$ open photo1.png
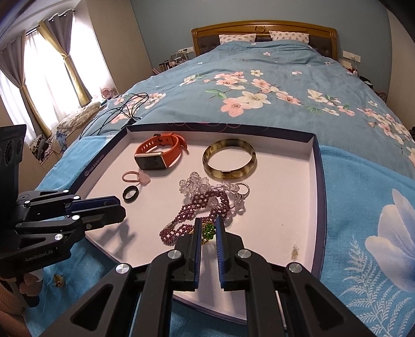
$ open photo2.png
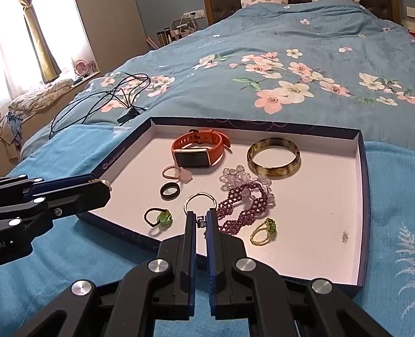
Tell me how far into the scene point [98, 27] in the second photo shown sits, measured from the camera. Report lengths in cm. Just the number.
206.3
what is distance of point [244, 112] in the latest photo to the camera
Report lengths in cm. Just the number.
49.9
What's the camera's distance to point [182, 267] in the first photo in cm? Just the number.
7.0
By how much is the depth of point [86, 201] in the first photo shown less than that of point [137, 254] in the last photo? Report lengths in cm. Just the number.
8.3
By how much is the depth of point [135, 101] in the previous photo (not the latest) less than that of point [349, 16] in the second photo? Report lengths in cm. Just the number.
35.4
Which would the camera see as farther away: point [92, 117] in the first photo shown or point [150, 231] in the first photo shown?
point [92, 117] in the first photo shown
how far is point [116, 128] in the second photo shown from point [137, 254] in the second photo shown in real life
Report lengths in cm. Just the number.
28.8
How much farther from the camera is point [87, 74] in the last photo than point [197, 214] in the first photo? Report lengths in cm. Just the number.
207.0
